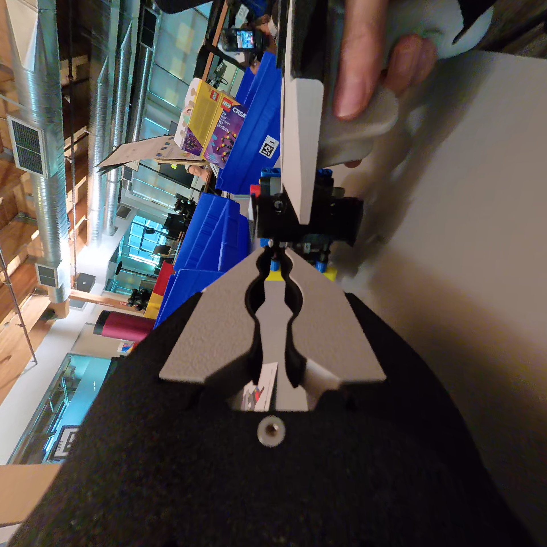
Q: Which of pixel (148, 470) and pixel (167, 270) is the camera farther from?
A: Pixel (167, 270)
Q: Length of the straight line joining pixel (181, 444) and pixel (28, 389), in m?
A: Approx. 7.56 m
Q: Estimate the distance between the camera and pixel (181, 444). Report lengths in m.
A: Approx. 0.05 m
Q: How far is pixel (197, 174) to pixel (537, 131), in m?
A: Approx. 4.09 m
